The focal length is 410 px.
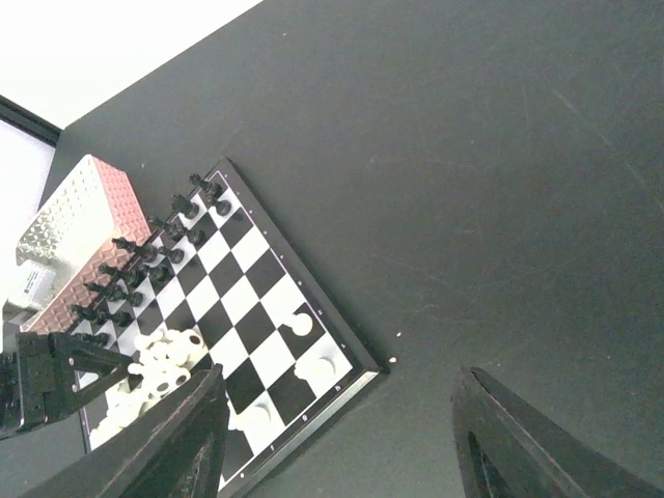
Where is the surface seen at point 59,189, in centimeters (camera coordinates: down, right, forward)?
(-8.0, -35.2, 52.8)

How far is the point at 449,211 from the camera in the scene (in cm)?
28.9

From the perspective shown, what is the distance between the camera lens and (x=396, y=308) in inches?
11.18

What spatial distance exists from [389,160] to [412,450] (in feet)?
0.702

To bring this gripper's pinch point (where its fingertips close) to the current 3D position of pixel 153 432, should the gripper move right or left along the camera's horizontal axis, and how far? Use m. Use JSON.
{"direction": "left", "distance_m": 0.030}

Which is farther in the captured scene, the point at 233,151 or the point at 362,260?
the point at 233,151

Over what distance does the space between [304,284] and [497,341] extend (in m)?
0.141

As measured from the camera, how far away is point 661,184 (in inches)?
8.98

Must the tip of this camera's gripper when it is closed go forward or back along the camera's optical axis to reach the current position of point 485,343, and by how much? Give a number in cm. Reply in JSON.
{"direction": "forward", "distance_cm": 15.1}

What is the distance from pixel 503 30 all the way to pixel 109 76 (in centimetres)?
63.9

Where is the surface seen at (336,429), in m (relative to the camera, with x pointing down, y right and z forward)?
(0.122, 0.006, 0.276)

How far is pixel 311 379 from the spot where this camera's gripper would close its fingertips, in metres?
0.194

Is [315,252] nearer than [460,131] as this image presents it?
No

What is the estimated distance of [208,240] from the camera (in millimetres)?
388

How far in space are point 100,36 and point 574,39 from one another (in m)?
0.644

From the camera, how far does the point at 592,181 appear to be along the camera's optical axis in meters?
0.247

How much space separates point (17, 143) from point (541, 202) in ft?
2.850

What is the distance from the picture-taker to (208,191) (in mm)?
403

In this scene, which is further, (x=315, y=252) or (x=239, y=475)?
(x=315, y=252)

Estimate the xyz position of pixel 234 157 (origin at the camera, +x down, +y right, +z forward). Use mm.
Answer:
(-101, -100, 439)

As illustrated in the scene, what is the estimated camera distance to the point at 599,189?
9.59 inches

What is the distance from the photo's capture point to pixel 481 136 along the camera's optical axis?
29.7 centimetres

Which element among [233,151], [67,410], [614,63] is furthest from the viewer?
[233,151]

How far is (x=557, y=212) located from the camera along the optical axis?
0.252 metres

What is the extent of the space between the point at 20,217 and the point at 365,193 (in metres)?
0.690

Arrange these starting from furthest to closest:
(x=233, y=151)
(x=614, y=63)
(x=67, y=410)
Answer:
1. (x=233, y=151)
2. (x=67, y=410)
3. (x=614, y=63)

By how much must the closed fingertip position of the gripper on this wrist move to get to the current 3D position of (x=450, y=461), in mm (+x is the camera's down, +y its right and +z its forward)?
(89, 69, 138)
